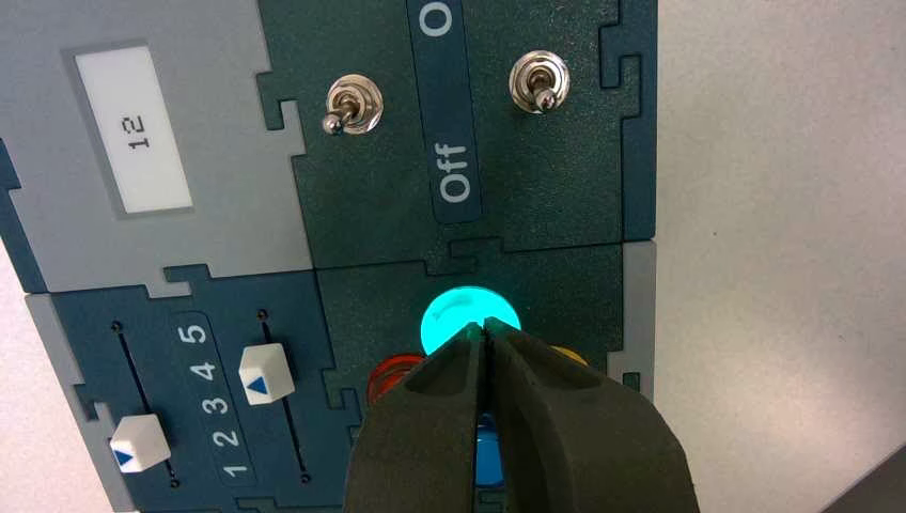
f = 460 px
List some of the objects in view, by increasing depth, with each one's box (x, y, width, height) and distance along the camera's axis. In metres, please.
metal toggle switch: [509, 50, 62, 63], 0.130 m
metal toggle switch: [322, 74, 62, 61], 0.136 m
small display screen: [75, 46, 117, 168], 0.142 m
control panel board: [0, 0, 657, 513], 0.152 m

